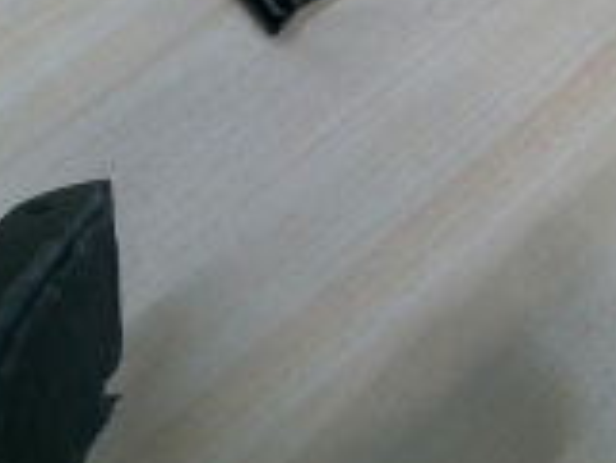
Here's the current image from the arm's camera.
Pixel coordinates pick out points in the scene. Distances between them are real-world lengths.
The Euclidean distance from point (216, 24) to point (361, 434) measures 68 mm.
Looking through the camera, point (86, 124) is about 128 mm away.
Point (231, 369) sits 118 mm from the camera.
As far as I can tell, point (361, 434) is 116 mm from the camera.
From the lens, point (262, 426) is about 116 mm away.
The actual distance between point (227, 128) and point (231, 369) is close to 37 mm.
Between point (101, 204) and point (227, 128), the greater distance from the camera belongs to point (227, 128).
